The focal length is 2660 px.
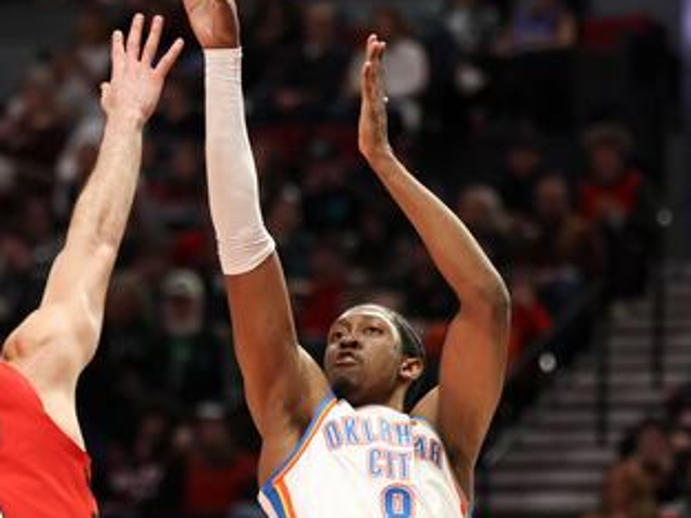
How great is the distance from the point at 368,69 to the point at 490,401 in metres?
0.90

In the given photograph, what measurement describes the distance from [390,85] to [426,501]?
1150cm

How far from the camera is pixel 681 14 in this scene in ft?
66.1

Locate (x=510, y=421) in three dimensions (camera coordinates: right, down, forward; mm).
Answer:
(997, 984, 16087)

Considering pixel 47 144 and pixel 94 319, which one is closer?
pixel 94 319

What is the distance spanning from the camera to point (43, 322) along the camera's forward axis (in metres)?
5.84

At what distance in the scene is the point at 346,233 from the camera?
17.3m

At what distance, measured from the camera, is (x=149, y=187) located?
18.3 metres

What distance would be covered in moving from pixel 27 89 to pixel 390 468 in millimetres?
13230

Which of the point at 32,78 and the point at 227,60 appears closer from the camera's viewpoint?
the point at 227,60

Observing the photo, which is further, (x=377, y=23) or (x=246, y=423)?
(x=377, y=23)

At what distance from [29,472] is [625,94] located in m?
13.3

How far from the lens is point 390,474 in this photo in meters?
6.51

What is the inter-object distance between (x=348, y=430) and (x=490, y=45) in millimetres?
11988

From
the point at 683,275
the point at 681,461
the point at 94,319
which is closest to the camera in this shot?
the point at 94,319

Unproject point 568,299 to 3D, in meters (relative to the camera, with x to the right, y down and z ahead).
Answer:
(1.36, 0.25, 16.22)

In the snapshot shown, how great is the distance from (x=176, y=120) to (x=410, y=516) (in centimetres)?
1244

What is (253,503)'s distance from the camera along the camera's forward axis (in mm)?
14729

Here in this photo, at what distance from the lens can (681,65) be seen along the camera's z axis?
19.7m

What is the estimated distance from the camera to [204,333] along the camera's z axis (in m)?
15.9

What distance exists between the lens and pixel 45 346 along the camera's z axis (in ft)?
19.0

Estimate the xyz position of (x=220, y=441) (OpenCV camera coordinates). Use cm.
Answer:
(-69, 101, 1474)

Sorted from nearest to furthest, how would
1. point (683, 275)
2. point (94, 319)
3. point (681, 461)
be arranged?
point (94, 319), point (681, 461), point (683, 275)
